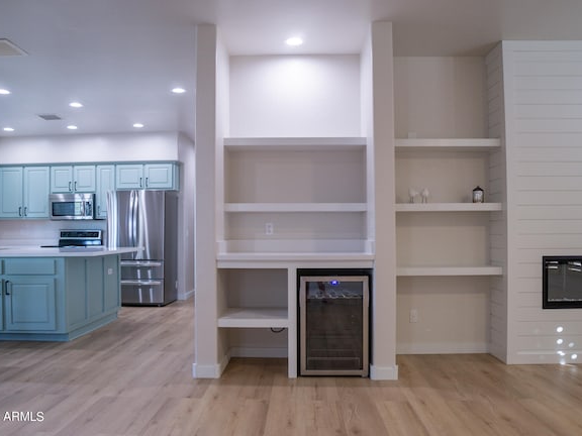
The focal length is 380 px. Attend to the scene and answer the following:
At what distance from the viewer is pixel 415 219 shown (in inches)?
137

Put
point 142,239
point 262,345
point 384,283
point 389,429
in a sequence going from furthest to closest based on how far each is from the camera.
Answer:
point 142,239 > point 262,345 > point 384,283 > point 389,429

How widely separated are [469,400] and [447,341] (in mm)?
993

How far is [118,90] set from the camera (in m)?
4.26

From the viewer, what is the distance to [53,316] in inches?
151

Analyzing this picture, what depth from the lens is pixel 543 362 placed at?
316cm

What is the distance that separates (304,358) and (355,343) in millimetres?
407

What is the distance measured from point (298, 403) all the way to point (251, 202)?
1750 mm

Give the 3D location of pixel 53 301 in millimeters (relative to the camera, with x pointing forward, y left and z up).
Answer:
(3834, 2381, -835)

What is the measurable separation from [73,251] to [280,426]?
316 centimetres

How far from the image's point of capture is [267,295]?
11.3ft

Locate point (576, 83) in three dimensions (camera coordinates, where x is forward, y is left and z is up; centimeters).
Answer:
(325, -245, 116)

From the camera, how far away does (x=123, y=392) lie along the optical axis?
267 cm

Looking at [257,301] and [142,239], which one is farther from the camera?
[142,239]

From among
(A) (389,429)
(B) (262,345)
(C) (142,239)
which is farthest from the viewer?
(C) (142,239)

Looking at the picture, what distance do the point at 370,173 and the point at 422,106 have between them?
103 centimetres

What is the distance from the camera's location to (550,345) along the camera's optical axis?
3.18 m

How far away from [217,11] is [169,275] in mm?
4179

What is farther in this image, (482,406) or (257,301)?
(257,301)

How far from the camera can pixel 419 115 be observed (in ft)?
11.6

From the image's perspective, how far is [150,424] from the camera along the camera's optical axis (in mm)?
2216

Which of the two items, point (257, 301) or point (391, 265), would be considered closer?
point (391, 265)

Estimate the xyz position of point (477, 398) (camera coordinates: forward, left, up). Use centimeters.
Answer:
(253, -125, -121)
